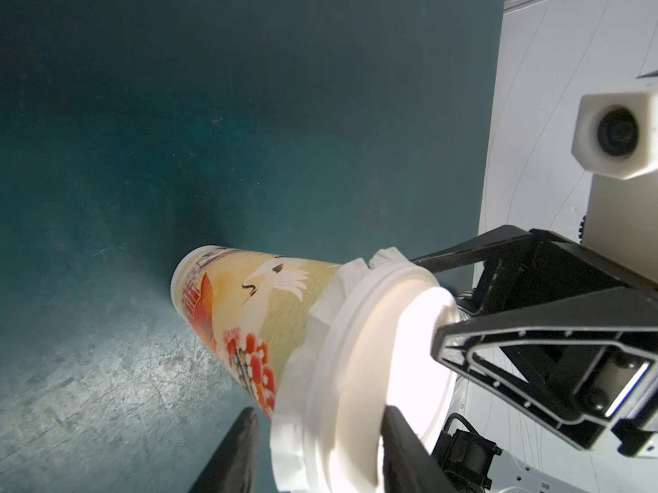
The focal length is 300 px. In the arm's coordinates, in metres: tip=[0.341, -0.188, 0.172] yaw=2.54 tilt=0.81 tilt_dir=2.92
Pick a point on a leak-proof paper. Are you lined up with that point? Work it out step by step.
Leak-proof paper: at (287, 463)
Going straight down, the gripper lands at: (319, 429)
Gap right in the picture ~ -0.007 m
Gap up in the picture ~ -0.012 m
Picture right, in the arm's axes = (cos(yaw), sin(yaw)) = (cos(2.54), sin(2.54)) = (-0.824, 0.566)
Picture up, in the arm's axes = (-sin(yaw), cos(yaw)) = (-0.566, -0.824)
Move = gap right * picture right + gap up * picture up = -0.007 * (-0.824, 0.566) + (-0.012) * (-0.566, -0.824) = (0.013, 0.006) m
Goal = tip + move = (0.341, -0.188) + (0.013, 0.006) = (0.354, -0.182) m
Length of the move = sqrt(0.013**2 + 0.006**2) = 0.014 m
Lined up (within 0.02 m)? 0.014 < 0.02, so yes
